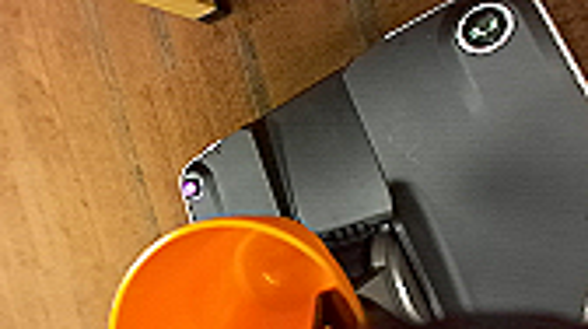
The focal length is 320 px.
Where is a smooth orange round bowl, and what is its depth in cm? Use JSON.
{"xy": [236, 271], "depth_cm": 17.0}
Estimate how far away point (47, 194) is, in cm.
151.3
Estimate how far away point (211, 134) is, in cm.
95.9
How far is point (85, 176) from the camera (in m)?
1.324
